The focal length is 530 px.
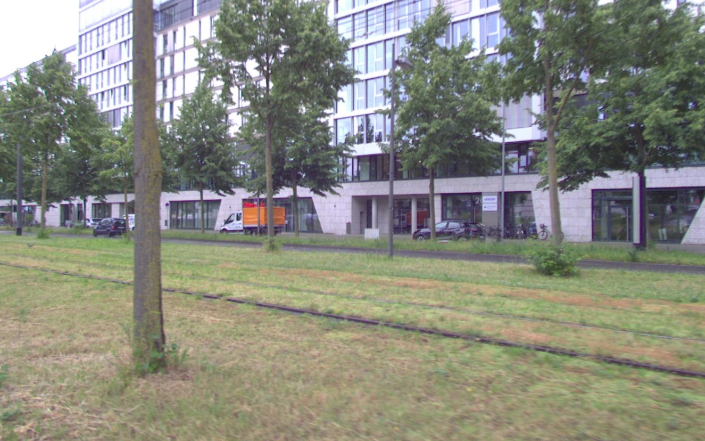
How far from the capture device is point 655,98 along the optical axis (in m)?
23.8

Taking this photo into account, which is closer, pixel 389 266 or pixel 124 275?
pixel 124 275

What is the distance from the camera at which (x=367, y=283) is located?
1003 cm

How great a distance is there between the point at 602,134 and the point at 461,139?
598 cm

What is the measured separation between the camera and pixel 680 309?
25.7 feet

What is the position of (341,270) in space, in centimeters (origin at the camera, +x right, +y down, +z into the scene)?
(-29, 116, 1275)

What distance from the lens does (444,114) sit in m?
28.3

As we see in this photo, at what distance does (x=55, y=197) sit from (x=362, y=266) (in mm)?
55905

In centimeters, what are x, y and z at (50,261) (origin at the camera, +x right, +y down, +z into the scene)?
(-856, 115, 1458)

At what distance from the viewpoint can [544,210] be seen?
3813 cm

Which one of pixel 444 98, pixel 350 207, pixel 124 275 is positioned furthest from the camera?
pixel 350 207

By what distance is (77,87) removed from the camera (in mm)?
32399

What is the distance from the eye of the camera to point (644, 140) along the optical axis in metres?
23.1

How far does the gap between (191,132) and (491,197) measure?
22.5 m

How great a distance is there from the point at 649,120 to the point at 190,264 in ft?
54.1

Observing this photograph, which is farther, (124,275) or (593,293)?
(124,275)

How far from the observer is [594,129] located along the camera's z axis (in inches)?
902

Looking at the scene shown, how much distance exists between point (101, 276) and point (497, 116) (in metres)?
20.1

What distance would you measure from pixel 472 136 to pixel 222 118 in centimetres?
2083

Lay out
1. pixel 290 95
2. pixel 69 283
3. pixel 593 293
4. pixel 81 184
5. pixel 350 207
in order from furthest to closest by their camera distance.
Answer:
pixel 81 184
pixel 350 207
pixel 290 95
pixel 69 283
pixel 593 293

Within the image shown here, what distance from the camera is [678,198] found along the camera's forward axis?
33.4m

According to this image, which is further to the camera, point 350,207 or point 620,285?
point 350,207

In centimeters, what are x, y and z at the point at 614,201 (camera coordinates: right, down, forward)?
(1871, -135, 3939)
